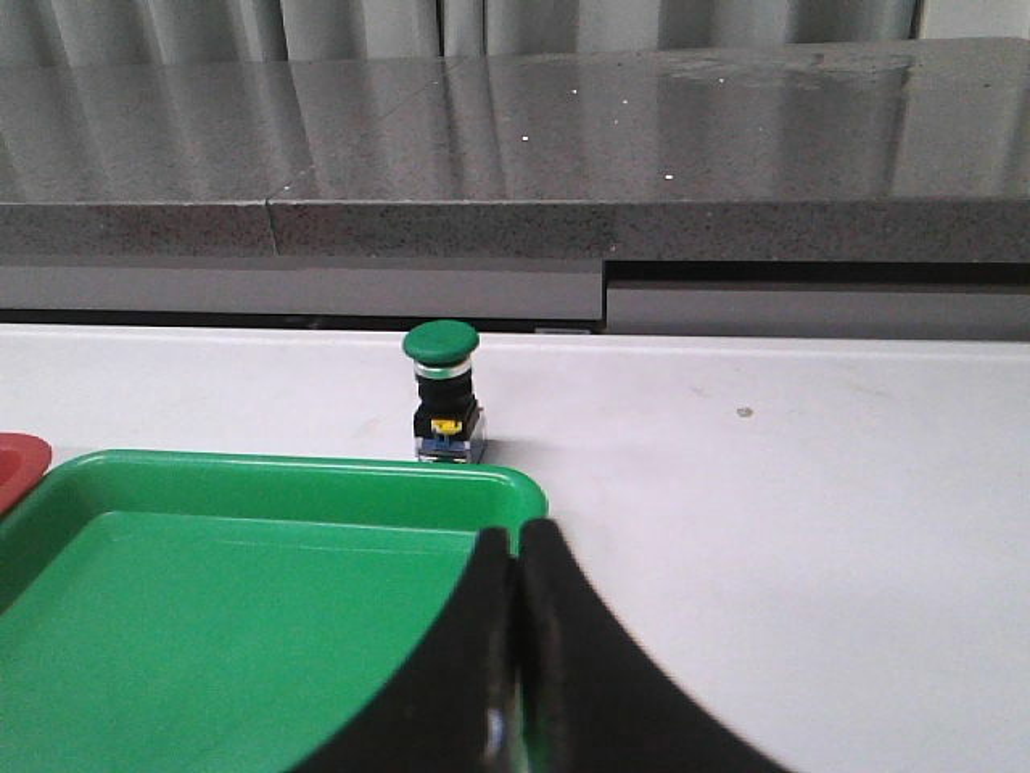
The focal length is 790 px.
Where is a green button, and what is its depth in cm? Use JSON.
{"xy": [444, 342], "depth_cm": 38.7}
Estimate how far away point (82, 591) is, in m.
0.359
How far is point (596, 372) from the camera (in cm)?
50.4
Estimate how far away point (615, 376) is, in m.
0.499
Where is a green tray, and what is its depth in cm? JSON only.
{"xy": [210, 607], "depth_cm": 34.6}
